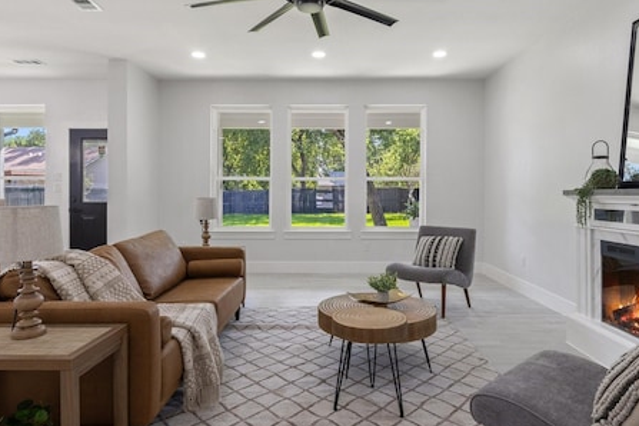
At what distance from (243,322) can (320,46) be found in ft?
9.97

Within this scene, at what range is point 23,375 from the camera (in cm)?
184

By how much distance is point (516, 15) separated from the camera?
11.8 feet

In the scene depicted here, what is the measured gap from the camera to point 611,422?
4.28ft

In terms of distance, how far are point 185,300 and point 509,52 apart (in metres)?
4.37

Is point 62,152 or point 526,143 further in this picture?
point 62,152

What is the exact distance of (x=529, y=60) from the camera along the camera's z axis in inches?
173

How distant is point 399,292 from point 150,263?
1.93 metres

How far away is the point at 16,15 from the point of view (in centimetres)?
385

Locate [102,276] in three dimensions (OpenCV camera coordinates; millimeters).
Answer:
(-1219, 352, 2366)

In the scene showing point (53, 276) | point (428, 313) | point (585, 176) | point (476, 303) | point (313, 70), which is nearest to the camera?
point (53, 276)

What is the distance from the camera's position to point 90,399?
189 centimetres

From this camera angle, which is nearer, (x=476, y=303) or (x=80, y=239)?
(x=476, y=303)

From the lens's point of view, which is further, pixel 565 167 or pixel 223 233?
pixel 223 233

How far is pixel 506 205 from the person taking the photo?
512cm

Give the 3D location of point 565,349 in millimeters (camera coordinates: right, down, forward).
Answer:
(1888, 1039, 3075)

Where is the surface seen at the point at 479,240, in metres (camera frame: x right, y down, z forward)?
(2.38, 0.40, 5.92)

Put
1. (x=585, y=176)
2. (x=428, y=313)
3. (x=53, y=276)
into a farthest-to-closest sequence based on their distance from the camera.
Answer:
1. (x=585, y=176)
2. (x=428, y=313)
3. (x=53, y=276)

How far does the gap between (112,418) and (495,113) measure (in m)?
5.34

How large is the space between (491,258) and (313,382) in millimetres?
3906

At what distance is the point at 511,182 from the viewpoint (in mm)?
4969

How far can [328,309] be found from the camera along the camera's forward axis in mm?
2797

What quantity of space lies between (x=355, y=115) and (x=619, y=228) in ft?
12.9
